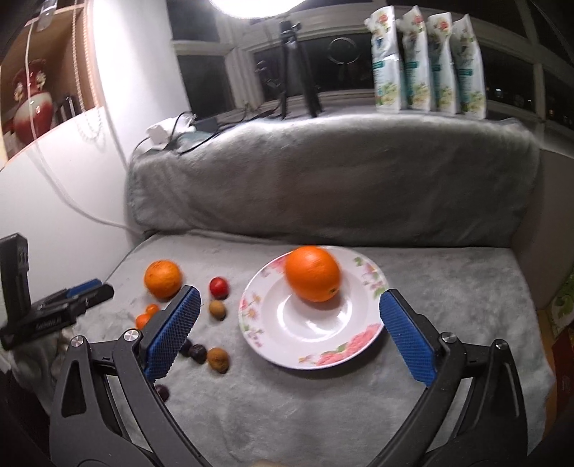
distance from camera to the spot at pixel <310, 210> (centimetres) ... 33.6
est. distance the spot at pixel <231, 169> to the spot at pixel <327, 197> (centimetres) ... 15.7
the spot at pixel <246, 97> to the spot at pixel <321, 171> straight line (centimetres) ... 91.3
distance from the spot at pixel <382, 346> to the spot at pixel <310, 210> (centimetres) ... 21.8
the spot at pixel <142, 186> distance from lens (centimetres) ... 45.9
